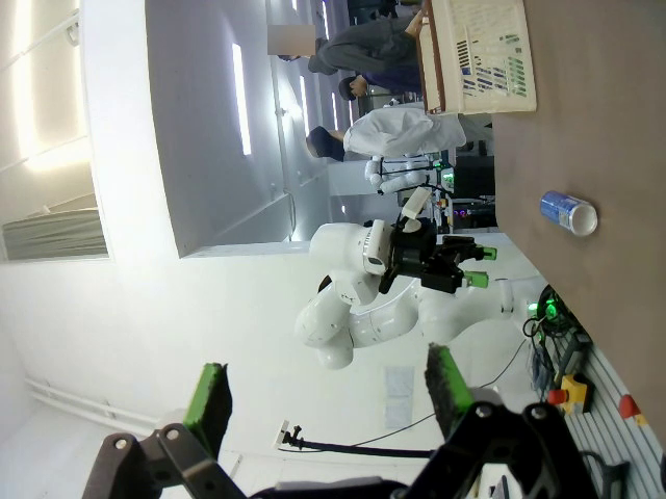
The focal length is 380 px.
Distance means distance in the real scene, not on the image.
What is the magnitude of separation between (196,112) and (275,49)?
0.820 metres

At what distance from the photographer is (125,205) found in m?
2.184

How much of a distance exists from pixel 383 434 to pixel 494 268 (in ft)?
4.842

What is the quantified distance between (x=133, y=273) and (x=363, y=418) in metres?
1.901

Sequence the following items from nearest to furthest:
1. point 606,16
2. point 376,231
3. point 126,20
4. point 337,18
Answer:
point 606,16 → point 376,231 → point 126,20 → point 337,18

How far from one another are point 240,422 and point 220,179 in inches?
75.87

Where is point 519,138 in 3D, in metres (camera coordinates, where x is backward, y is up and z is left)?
(-0.782, 0.280, -0.442)

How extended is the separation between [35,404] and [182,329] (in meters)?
2.932

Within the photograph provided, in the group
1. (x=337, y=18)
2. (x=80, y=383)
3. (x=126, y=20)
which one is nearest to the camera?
(x=126, y=20)

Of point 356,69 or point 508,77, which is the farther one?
point 356,69

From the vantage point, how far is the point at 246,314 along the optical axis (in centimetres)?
228.4

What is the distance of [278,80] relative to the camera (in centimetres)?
408.2

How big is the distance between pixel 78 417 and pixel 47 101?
324.5 centimetres

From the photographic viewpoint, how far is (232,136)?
303.8 centimetres

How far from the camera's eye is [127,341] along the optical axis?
2597mm

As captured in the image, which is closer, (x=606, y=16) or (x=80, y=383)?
(x=606, y=16)

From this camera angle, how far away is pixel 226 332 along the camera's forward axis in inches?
92.99

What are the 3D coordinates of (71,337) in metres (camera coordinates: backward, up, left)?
(-2.756, -0.733, 2.376)

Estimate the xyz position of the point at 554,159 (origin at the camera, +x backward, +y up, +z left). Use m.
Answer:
(-0.599, 0.181, -0.412)

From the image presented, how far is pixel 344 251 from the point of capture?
2.169 ft

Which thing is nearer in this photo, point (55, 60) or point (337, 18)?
point (55, 60)

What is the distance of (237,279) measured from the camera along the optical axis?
7.244 ft

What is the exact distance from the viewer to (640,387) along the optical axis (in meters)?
0.325
